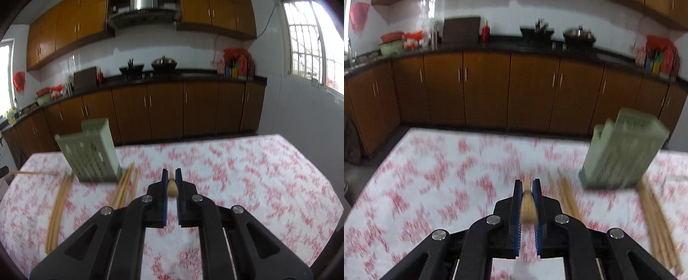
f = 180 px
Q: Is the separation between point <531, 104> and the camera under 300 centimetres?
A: Yes
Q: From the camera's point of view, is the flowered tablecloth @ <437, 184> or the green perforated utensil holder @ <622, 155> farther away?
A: flowered tablecloth
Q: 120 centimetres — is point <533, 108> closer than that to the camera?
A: No
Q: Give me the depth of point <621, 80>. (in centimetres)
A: 125.2
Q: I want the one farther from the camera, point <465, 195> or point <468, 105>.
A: point <468, 105>
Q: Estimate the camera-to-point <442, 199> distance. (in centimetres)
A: 26.6
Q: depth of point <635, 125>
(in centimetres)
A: 27.3
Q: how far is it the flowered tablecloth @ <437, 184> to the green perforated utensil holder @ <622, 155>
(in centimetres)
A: 32.5
